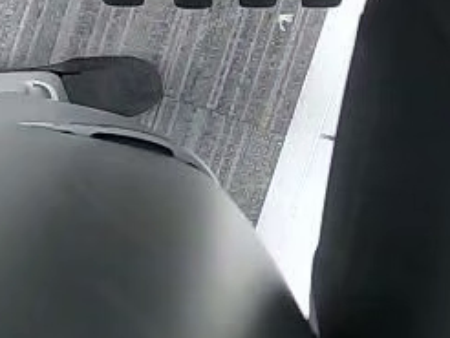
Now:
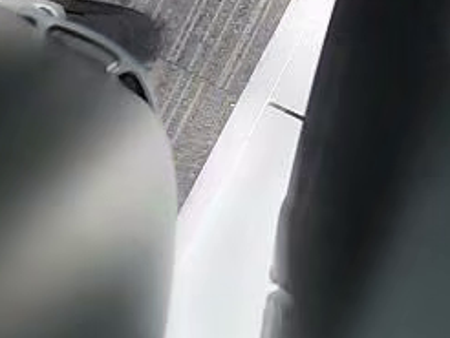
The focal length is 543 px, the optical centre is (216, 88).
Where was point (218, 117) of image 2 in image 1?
[268, 158]
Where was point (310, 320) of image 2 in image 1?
on the gripper
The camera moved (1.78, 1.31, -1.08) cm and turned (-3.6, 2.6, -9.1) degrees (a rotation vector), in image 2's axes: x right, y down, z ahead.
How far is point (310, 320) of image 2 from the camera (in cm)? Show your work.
Match in image 1: it moves with the camera, so can't triangulate
Depth by eye ≈ 6.3 cm
